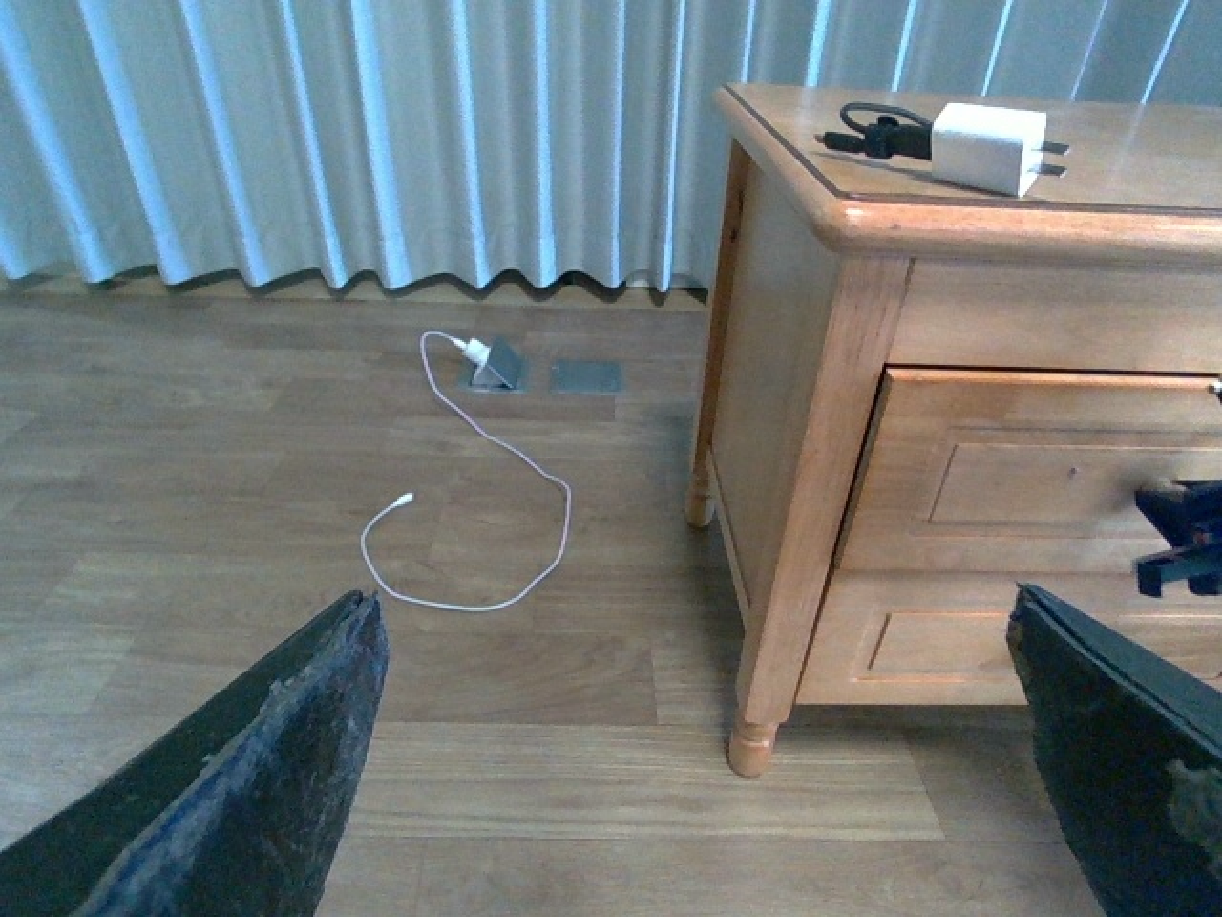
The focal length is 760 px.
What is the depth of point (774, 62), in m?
1.362
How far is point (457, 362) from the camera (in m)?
1.375
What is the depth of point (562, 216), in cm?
154.0
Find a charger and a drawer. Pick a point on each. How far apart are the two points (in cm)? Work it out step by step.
Charger: pixel (986, 148), depth: about 36.7 cm
Drawer: pixel (999, 472), depth: about 47.5 cm
Offset across the image: about 17.0 cm
Depth offset = 47.5 - 36.7 = 10.8 cm
Distance = sqrt(offset across the image^2 + depth offset^2) = sqrt(17.0^2 + 10.8^2) = 20.1 cm
